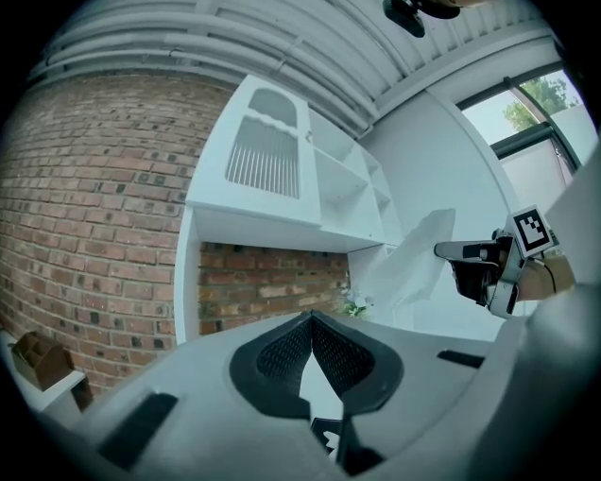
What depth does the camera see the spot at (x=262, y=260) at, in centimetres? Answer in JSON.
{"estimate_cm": 56.9}
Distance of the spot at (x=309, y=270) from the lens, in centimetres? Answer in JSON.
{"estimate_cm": 68.6}
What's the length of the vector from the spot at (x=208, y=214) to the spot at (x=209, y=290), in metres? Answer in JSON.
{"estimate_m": 0.320}
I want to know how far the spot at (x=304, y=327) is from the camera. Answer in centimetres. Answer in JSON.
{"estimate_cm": 9.5}
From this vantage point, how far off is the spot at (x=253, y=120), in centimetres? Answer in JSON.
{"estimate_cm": 32.5}
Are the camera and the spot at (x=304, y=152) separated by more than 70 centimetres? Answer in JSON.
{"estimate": false}
